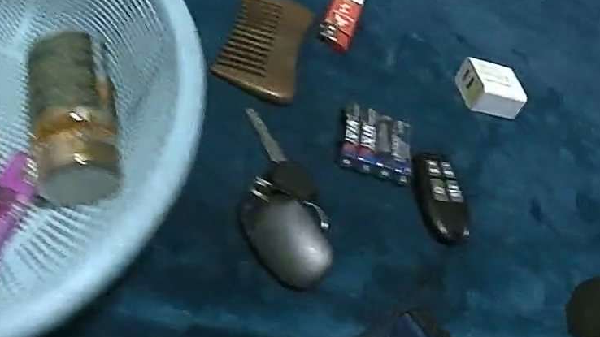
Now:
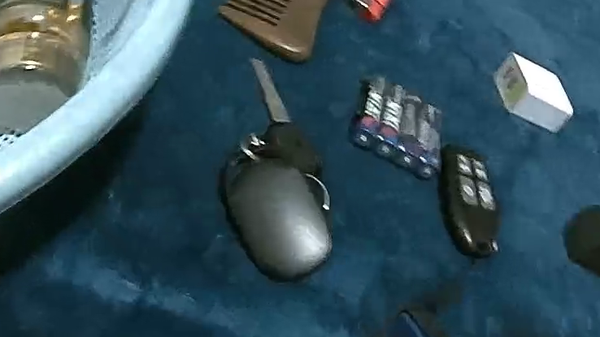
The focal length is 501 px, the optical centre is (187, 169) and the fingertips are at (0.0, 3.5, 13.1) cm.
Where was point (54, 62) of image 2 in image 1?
[100, 154]
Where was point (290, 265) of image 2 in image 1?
[304, 278]
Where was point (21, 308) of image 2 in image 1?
out of view
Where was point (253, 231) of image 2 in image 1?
[271, 256]
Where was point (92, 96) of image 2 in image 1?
[150, 192]
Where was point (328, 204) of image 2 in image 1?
[325, 222]
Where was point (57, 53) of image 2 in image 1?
[101, 145]
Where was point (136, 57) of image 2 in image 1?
[176, 153]
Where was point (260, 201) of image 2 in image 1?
[273, 232]
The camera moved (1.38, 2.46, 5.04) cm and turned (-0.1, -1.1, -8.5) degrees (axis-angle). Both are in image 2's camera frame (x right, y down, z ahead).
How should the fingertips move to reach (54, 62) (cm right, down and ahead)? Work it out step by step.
Match in image 1: (100, 154)
Lens distortion: small
Corrected for the turn = (100, 154) rotated by (0.1, 1.1, 8.5) degrees = (113, 141)
Shift in y = 141 - 62 = 79 px
Pixels from centre = 141 - 169 = -28 px
Depth = (focal length * move down - pixels from centre * move ahead) / shift = (501 * 2.46 - (-28) * 5.04) / 79 = (1232.46 - (-141.12)) / 79 = 1373.58 / 79 = 17.4 cm
Right of the camera ~ -4.8 cm
Down from the camera ~ -3.9 cm
From the fingertips = (right, down, depth) - fingertips = (-4.8, -3.9, 17.4) - (0.0, 3.5, 13.1) = (-4.8, -7.4, 4.3) cm
Would closing now pinch that exact spot? no
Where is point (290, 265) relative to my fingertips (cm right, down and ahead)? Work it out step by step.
Match in image 1: (304, 278)
Lens distortion: too large to triangulate
Depth by eye ~ 18.4 cm
Right of the camera = (x - centre x) * depth / focal length = (290 - 187) * 18.4 / 501 = 3.8 cm
Down from the camera = (y - centre y) * depth / focal length = (265 - 169) * 18.4 / 501 = 3.5 cm
From the fingertips = (right, down, depth) - fingertips = (3.8, 3.5, 18.4) - (0.0, 3.5, 13.1) = (3.8, 0.0, 5.3) cm
Would closing now pinch that exact spot? no
